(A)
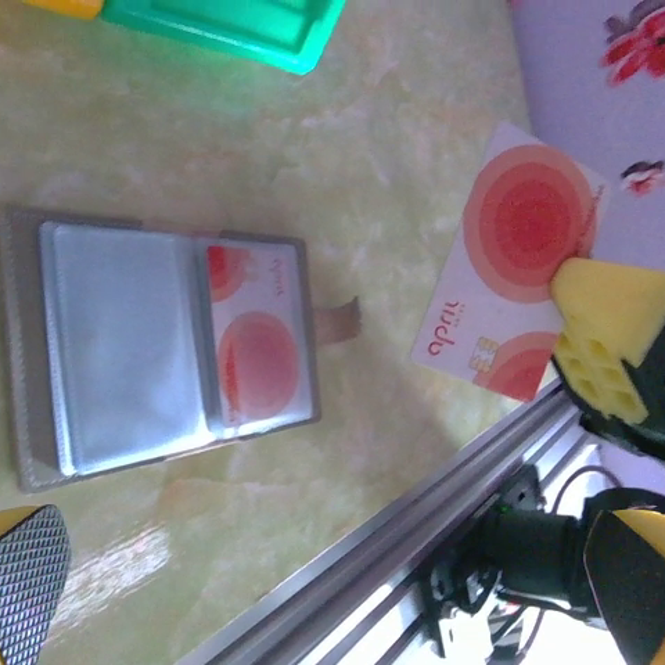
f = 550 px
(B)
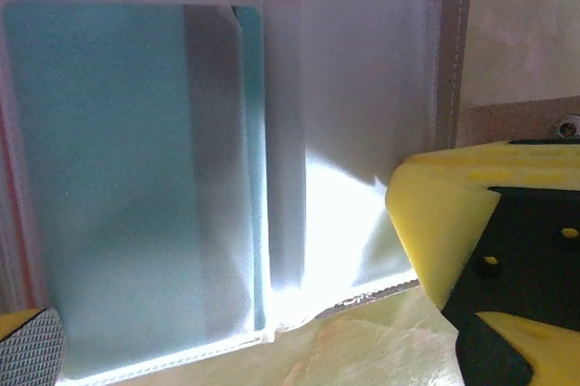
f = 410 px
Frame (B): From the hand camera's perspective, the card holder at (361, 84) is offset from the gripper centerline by 1.5 inches up.
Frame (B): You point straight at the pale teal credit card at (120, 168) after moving 1.3 inches left and 1.1 inches up.
